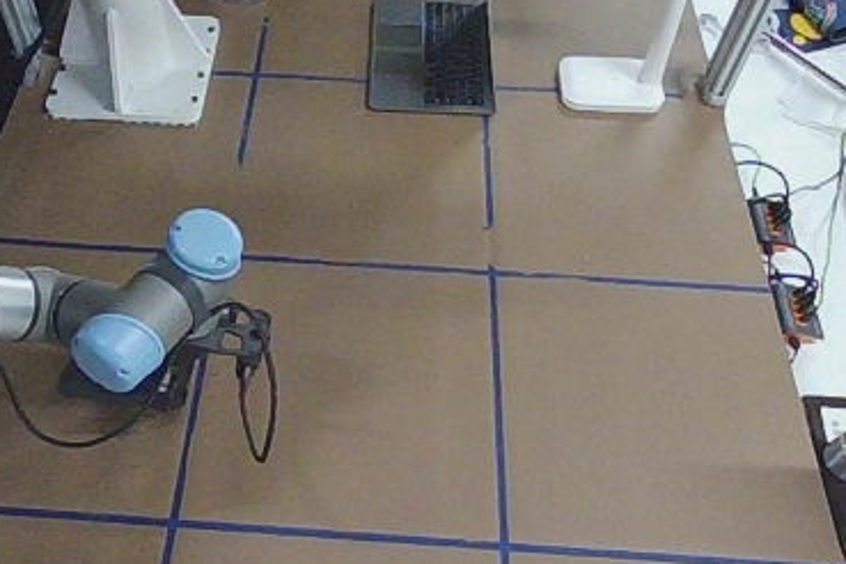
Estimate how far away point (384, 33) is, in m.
1.535
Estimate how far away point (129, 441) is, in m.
1.082
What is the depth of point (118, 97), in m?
1.407
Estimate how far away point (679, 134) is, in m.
1.401
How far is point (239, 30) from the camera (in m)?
1.557
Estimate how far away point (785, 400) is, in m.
1.120
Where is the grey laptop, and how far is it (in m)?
(423, 56), 1.496 m
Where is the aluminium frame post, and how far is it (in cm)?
(746, 30), 131.6 cm
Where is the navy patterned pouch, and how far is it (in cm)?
(819, 8), 171.5 cm
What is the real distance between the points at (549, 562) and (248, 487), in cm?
37.0
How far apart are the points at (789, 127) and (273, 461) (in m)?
1.166
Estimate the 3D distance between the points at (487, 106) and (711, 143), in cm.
37.1
